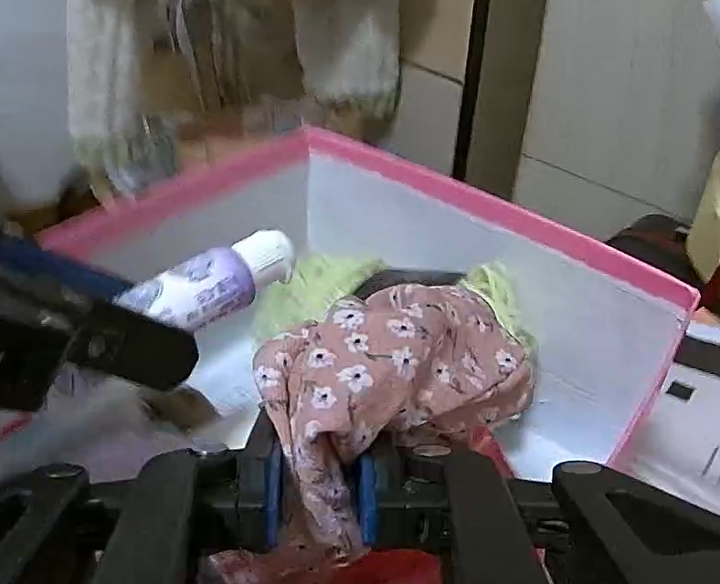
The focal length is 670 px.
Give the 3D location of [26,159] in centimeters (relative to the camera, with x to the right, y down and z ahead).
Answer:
(-77.2, -30.7, 143.2)

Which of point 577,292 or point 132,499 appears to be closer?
point 132,499

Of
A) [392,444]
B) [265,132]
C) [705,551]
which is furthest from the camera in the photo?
[265,132]

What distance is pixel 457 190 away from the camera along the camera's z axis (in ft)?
0.952

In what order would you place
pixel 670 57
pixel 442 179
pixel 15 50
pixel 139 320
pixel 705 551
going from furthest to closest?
1. pixel 15 50
2. pixel 670 57
3. pixel 442 179
4. pixel 139 320
5. pixel 705 551

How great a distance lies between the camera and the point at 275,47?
130.3 cm

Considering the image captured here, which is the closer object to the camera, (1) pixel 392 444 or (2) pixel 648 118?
(1) pixel 392 444

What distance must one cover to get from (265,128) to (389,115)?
0.268 metres

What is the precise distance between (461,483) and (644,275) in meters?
0.182

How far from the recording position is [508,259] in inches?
11.20

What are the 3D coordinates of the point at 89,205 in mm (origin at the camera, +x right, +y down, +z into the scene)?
(-663, -210, 1574)

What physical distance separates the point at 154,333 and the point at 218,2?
1376mm

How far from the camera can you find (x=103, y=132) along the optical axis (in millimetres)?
928

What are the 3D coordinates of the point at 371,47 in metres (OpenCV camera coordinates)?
(0.023, -0.420, 1.125)

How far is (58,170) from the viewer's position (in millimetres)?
1509

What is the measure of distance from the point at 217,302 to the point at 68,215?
1532 millimetres

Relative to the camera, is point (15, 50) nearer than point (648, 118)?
No

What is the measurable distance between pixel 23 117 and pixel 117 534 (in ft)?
5.079

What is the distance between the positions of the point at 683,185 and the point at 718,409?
0.569 m

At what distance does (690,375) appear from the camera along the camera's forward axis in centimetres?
37.6

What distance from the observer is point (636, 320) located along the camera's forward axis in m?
0.253

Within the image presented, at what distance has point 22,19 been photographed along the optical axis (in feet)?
4.106

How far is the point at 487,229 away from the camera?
0.936 feet
